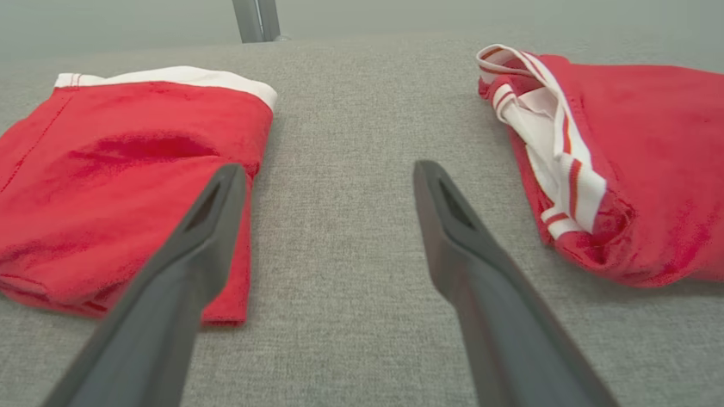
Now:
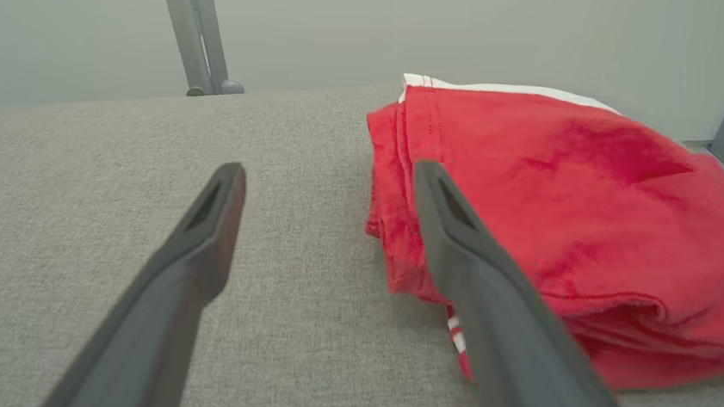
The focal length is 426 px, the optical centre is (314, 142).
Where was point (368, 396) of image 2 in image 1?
hidden
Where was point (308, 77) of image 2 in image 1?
[360, 32]
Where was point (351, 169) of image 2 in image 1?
[426, 99]
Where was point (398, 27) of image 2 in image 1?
out of view
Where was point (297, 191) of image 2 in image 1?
[373, 117]
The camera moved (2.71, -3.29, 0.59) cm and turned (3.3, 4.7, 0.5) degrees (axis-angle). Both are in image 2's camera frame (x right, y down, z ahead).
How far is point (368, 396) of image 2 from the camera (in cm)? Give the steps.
Match in image 1: hidden, so can't triangulate
Estimated depth ≈ 17.8 cm
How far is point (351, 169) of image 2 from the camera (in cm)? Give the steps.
Match in image 1: (426, 99)
Lens distortion: small
Without the rotation = (426, 99) rotated by (-3.3, -4.7, -0.5) degrees = (389, 123)
Shift in y = 123 - 169 = -46 px
Pixels from centre = 123 - 142 = -19 px
Depth = (focal length * move down - pixels from centre * move ahead) / shift = (426 * (-3.29) - (-19) * 0.59) / (-46) = (-1401.54 - (-11.21)) / (-46) = -1390.33 / (-46) = 30.2 cm
